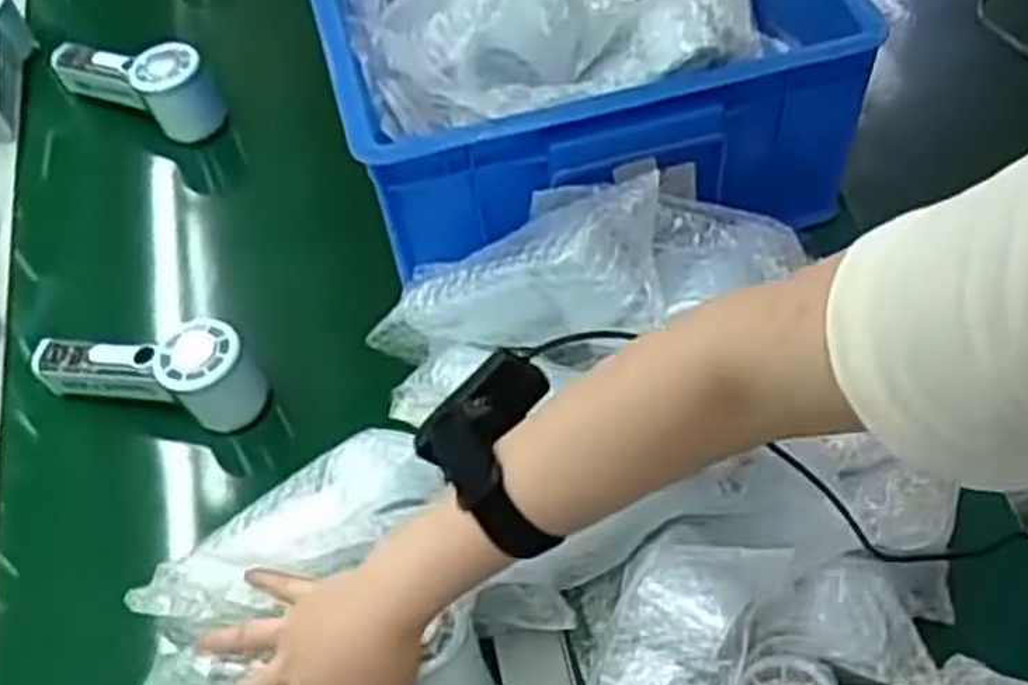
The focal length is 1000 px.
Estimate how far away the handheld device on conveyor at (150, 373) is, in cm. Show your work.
Endpoints: (39, 341), (269, 396)
Real span ≈ 16.4 cm
Apparent span = √((269 - 39)² + (396 - 341)²) = 236 px
Distance from the camera = focal length · real span / apparent span = 1000 · 16.4 / 236 = 69.5 cm
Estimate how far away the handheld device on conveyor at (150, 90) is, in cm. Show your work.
Endpoints: (60, 44), (225, 122)
Real span ≈ 15.5 cm
Apparent span = √((225 - 60)² + (122 - 44)²) = 183 px
Distance from the camera = focal length · real span / apparent span = 1000 · 15.5 / 183 = 84.7 cm
